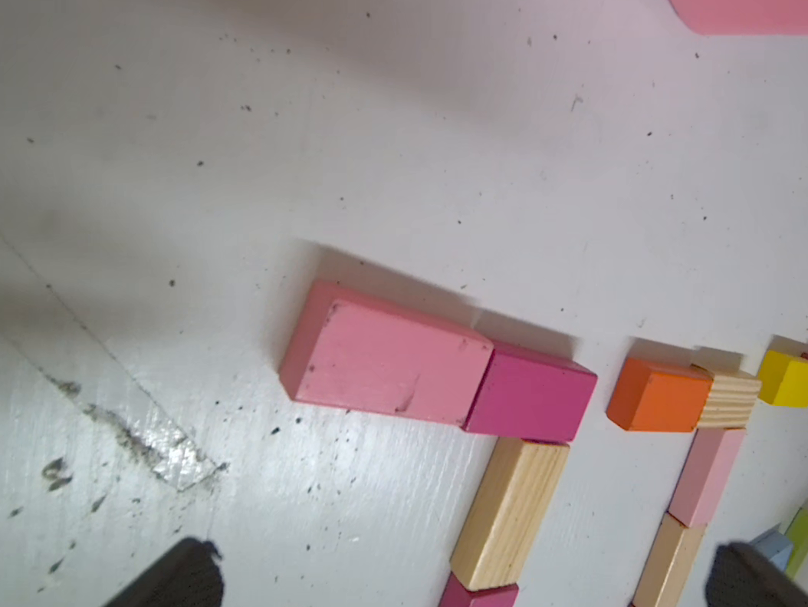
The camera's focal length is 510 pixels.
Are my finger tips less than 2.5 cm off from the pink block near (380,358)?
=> No
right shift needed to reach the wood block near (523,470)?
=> Yes
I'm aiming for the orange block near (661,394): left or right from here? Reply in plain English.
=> With respect to the fingers, the orange block near (661,394) is located on the right.
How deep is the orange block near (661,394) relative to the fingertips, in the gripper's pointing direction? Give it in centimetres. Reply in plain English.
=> The approach-axis offset between the TCP and the orange block near (661,394) is 12.9 cm.
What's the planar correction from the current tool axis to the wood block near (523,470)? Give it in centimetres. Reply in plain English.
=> To center the wood block near (523,470) on the tool axis, the gripper moves 2.1 cm right and 6.4 cm down.
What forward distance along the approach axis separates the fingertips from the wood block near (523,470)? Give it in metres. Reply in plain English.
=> Projected onto the approach axis, the distance from the fingertips to the wood block near (523,470) comes to 0.082 m.
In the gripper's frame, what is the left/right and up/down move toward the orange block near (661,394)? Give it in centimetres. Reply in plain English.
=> To center the orange block near (661,394) on the tool axis, the gripper moves 9.1 cm right and 6.6 cm down.
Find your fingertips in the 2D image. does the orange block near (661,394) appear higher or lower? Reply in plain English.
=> In the 2D image, the orange block near (661,394) appears higher than the fingertips.
